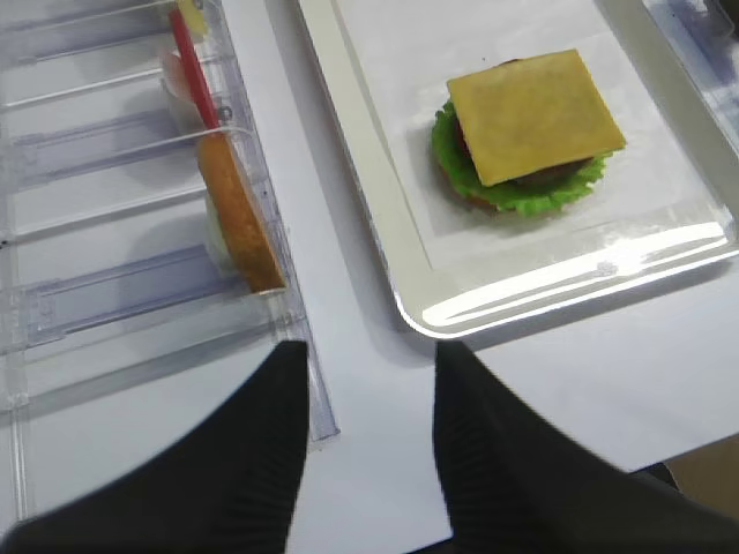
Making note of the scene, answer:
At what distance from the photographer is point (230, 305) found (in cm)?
36.2

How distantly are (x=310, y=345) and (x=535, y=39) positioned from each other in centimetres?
29.3

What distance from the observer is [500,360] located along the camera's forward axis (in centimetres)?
35.1

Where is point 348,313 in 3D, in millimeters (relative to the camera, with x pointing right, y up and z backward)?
(-14, -40, -361)

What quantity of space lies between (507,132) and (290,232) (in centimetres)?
15.5

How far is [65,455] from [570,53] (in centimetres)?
39.8

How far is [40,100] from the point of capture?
1.372 feet

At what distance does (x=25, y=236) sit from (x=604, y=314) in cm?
38.1

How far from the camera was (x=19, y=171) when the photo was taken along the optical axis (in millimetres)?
395

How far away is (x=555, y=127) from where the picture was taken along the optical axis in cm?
35.6

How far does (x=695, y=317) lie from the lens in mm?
364

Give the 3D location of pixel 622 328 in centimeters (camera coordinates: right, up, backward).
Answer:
(16.0, -4.9, -36.1)

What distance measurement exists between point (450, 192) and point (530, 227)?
59mm

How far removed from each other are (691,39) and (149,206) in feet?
1.413

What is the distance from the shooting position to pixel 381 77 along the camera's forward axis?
1.403 feet

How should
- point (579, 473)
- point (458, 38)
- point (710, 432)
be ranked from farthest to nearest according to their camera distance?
point (458, 38)
point (710, 432)
point (579, 473)

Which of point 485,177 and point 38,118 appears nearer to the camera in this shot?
point 485,177

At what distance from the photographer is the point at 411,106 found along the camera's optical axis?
16.44 inches

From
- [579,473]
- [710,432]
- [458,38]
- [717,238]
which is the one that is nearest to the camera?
[579,473]

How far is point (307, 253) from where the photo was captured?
0.375 meters

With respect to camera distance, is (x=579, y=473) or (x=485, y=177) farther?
(x=485, y=177)

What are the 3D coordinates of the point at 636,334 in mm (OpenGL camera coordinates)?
(168, -53, -359)

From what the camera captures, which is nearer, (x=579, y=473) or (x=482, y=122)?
(x=579, y=473)
